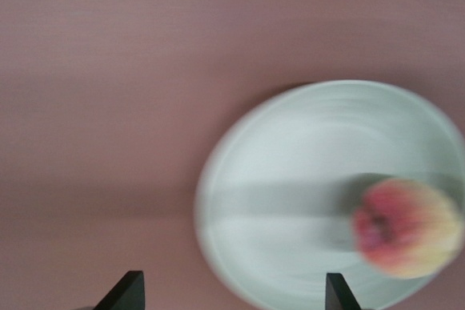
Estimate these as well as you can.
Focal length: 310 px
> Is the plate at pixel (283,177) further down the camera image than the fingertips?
No.
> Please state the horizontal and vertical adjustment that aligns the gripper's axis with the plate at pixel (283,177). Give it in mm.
Right by 34 mm, up by 38 mm.
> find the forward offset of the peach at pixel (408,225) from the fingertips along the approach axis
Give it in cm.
Around 5.8 cm.
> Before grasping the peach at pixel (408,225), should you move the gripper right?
Yes.
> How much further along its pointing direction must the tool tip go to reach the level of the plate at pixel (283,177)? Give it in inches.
Around 4.3 in.
